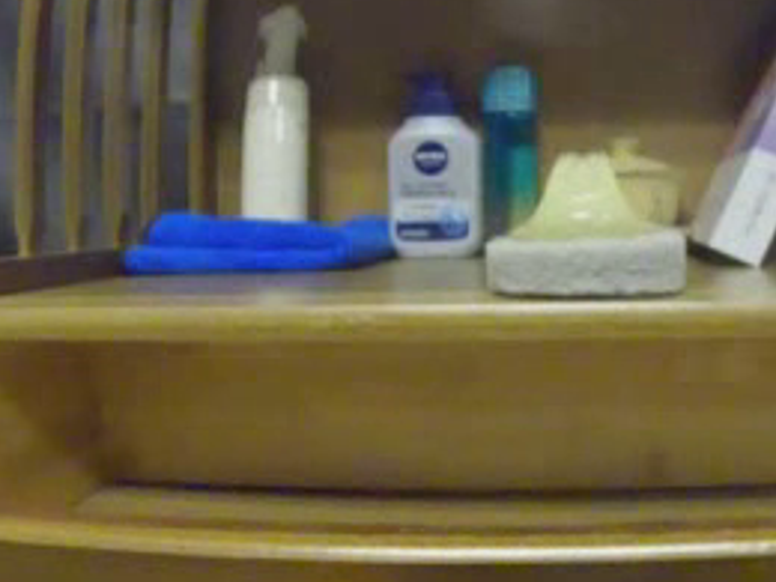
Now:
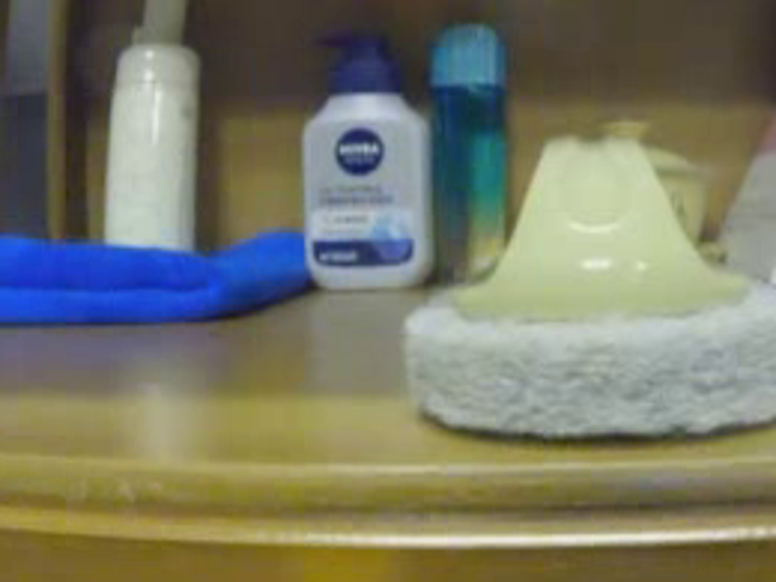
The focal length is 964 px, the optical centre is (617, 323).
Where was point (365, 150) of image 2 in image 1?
[435, 157]
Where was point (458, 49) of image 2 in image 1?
[502, 84]
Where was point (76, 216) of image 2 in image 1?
[211, 200]
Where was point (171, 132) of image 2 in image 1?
[291, 142]
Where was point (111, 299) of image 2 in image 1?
[261, 255]
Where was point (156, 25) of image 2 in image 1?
[275, 60]
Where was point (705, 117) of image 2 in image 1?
[684, 133]
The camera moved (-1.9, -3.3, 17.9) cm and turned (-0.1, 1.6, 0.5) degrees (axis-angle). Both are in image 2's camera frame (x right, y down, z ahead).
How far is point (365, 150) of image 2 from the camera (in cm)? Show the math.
Match in image 1: (435, 157)
Lens distortion: too large to triangulate
Depth by eye: about 43.7 cm
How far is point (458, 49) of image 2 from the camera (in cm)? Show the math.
Match in image 1: (502, 84)
Lens distortion: too large to triangulate
Depth by eye: about 43.7 cm
